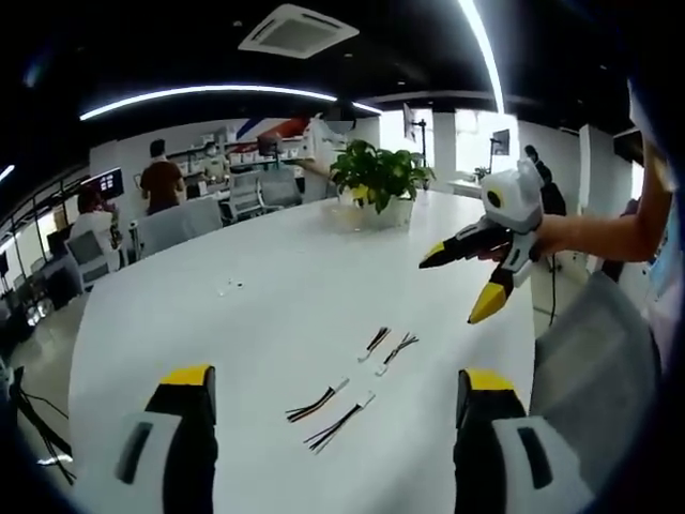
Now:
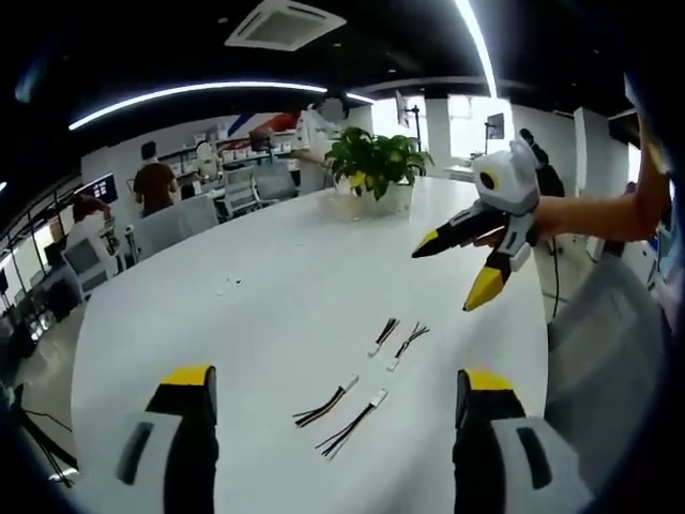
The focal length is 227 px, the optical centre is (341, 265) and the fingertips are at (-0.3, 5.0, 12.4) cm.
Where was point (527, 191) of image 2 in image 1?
[531, 209]
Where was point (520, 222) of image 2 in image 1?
[524, 239]
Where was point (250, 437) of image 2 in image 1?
[245, 430]
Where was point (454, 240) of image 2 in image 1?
[460, 253]
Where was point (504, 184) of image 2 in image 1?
[510, 203]
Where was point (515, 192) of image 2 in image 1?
[520, 210]
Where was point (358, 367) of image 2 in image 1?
[348, 371]
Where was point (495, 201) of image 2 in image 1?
[500, 219]
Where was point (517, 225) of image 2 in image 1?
[521, 242]
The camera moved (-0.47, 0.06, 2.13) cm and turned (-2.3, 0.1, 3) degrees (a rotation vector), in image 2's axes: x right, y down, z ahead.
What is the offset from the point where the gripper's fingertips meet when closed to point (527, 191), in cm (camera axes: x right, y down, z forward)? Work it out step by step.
Same point in image 1: (531, 209)
Lens distortion: too large to triangulate
Estimated depth ≈ 17.1 cm
Right of the camera ≈ 19.9 cm
Down from the camera ≈ -8.0 cm
Offset = (right, down, depth) − fingertips = (19.9, -8.0, 17.1) − (-0.3, 5.0, 12.4) = (20.2, -13.0, 4.7) cm
Would the fingertips close on that exact spot? no
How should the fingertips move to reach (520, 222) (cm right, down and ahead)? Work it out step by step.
Same point in image 1: (524, 239)
Lens distortion: too large to triangulate
Estimated depth ≈ 19.1 cm
Right of the camera ≈ 20.1 cm
Down from the camera ≈ -4.9 cm
Offset = (right, down, depth) − fingertips = (20.1, -4.9, 19.1) − (-0.3, 5.0, 12.4) = (20.4, -9.9, 6.7) cm
Would the fingertips close on that exact spot? no
